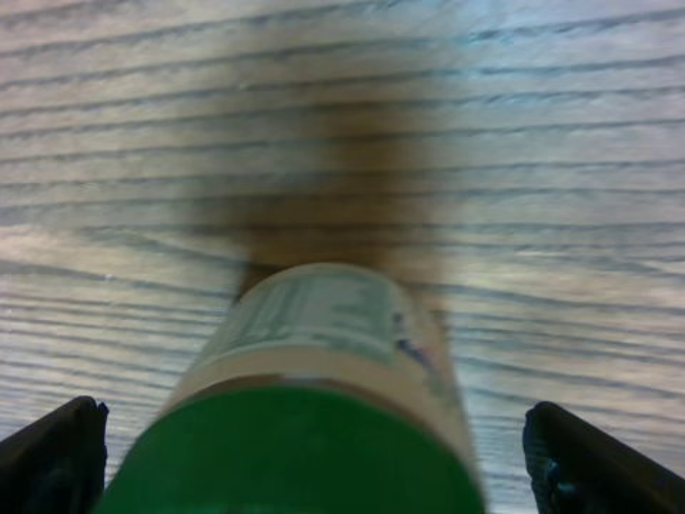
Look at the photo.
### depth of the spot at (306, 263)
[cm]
13.0 centimeters

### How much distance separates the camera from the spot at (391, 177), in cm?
12.1 centimeters

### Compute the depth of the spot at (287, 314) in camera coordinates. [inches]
3.7 inches

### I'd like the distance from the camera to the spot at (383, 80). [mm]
114 millimeters

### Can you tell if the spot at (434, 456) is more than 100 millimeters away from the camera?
no

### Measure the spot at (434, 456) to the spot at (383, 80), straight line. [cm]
8.6 centimeters

